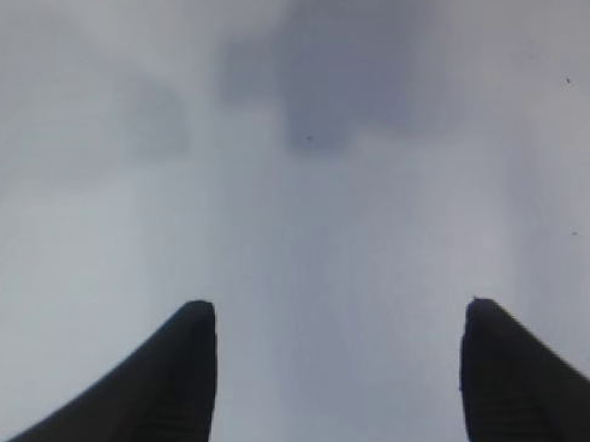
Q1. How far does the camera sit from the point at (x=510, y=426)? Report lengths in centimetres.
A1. 9.3 cm

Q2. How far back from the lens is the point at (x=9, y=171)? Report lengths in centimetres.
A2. 22.1 cm

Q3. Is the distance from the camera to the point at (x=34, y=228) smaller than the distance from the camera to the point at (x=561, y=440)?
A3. No

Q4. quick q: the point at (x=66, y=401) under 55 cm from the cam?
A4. Yes

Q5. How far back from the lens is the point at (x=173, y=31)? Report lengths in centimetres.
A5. 21.9 cm

